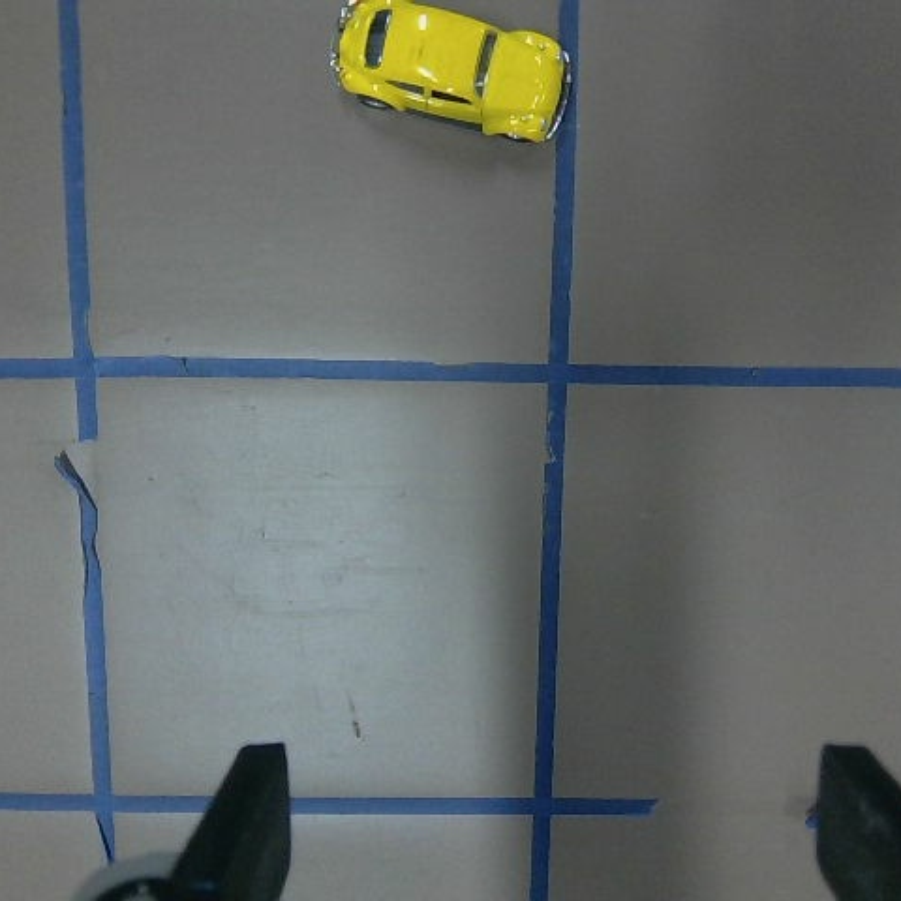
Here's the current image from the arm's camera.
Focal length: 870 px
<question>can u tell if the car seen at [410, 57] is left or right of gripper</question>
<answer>left</answer>
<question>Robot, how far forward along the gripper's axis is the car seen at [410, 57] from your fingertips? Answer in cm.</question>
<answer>about 26 cm</answer>
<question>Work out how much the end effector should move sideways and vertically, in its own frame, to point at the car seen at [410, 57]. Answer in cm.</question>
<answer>4 cm left, then 21 cm up</answer>
